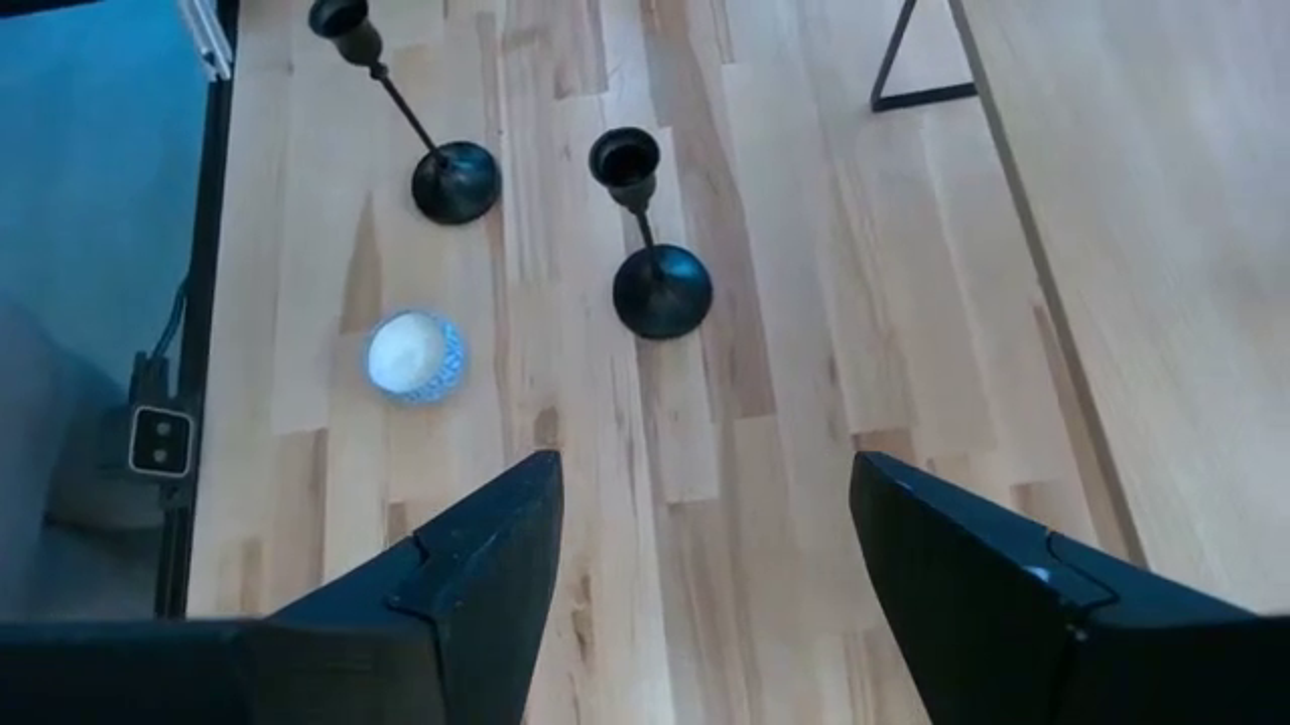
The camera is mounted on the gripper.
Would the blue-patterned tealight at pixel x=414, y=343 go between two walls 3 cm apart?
no
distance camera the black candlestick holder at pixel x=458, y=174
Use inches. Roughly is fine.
Roughly 19 in.
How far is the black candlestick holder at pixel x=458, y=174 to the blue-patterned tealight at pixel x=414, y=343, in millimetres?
It's about 134 mm.
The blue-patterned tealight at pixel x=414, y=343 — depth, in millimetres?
I'd say 437 mm.
